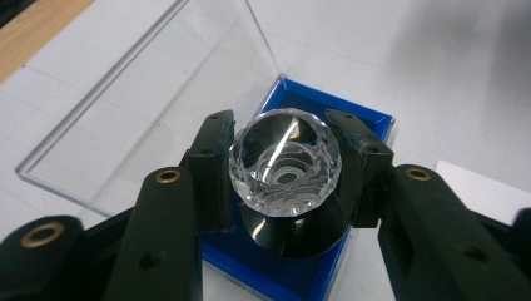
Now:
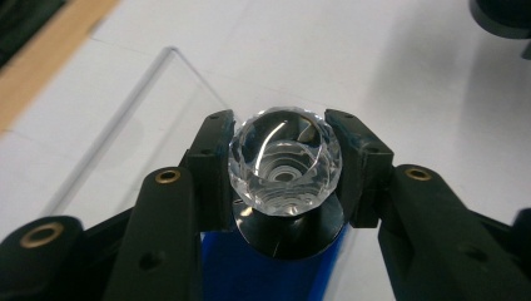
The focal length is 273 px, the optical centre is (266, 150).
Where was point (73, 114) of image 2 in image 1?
[93, 55]
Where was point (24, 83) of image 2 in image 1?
[40, 27]
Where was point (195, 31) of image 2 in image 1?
out of view
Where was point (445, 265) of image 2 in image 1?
on the gripper
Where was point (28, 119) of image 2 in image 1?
[45, 57]
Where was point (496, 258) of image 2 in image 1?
on the gripper
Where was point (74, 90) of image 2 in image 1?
[95, 33]
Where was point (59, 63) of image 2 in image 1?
[78, 11]
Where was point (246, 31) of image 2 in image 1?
out of view
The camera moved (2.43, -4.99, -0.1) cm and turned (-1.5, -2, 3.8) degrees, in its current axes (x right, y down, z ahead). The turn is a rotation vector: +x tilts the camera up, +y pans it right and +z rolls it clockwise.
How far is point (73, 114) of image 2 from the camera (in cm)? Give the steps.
In image 1: (93, 55)
Lens distortion: small
With the camera's turn undone = (93, 55) rotated by (1.5, 2, -3.8) degrees = (99, 60)
Parallax in y = 60 - 114 = -54 px
Pixels from centre = 60 - 150 = -90 px
Depth = (focal length * move down - pixels from centre * move ahead) / parallax = (273 * (-4.99) - (-90) * (-0.1)) / (-54) = (-1362.27 - 9) / (-54) = -1371.27 / (-54) = 25.4 cm
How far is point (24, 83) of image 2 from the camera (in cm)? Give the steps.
In image 1: (40, 27)
Lens distortion: small
With the camera's turn undone = (40, 27) rotated by (1.5, 2, -3.8) degrees = (46, 37)
Parallax in y = 37 - 83 = -46 px
Pixels from centre = 37 - 150 = -113 px
Depth = (focal length * move down - pixels from centre * move ahead) / parallax = (273 * (-4.99) - (-113) * (-0.1)) / (-46) = (-1362.27 - 11.3) / (-46) = -1373.57 / (-46) = 29.9 cm
